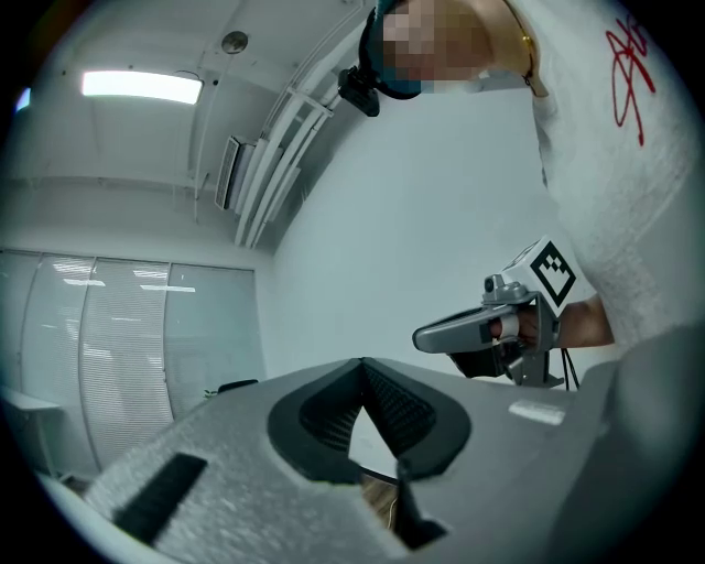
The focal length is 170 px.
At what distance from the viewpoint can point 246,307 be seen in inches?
79.09

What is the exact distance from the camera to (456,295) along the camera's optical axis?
67.3cm

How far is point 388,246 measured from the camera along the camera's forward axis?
0.971 metres

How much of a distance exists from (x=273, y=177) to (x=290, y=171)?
201 mm

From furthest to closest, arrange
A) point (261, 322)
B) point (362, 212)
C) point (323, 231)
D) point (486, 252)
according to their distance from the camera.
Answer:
point (261, 322) > point (323, 231) > point (362, 212) > point (486, 252)

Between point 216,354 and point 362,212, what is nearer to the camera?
point 362,212

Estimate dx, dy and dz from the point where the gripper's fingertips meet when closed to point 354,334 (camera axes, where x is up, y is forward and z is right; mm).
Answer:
(-305, 987, -15)

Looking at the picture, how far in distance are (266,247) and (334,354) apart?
7.316 ft

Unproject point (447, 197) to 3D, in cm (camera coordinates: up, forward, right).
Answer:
(42.4, 72.4, 46.7)

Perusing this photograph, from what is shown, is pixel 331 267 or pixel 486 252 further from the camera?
pixel 331 267

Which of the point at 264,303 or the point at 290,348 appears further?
the point at 264,303

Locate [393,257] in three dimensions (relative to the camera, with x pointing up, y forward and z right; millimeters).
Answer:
(141, 936, 222)

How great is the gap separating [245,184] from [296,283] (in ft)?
4.425

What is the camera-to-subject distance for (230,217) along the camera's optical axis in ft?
7.609

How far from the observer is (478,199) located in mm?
616

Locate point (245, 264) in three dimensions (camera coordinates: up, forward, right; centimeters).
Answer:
(25.0, 221.6, -164.3)

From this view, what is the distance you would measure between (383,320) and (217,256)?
2.440 meters

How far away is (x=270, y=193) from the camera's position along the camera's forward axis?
172.1cm

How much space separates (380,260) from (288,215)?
1920 millimetres

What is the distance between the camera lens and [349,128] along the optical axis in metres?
1.415

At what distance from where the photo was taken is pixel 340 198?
136.7cm

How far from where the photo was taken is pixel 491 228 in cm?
57.6

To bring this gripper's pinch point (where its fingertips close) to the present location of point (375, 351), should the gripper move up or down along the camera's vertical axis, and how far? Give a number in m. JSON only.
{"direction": "down", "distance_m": 0.374}

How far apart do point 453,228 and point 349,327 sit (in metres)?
0.874

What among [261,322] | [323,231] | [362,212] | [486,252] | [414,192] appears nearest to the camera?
[486,252]

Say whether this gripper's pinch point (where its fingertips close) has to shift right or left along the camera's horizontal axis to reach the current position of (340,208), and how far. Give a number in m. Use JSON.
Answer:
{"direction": "left", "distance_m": 0.130}

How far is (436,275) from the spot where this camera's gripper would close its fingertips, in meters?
0.748
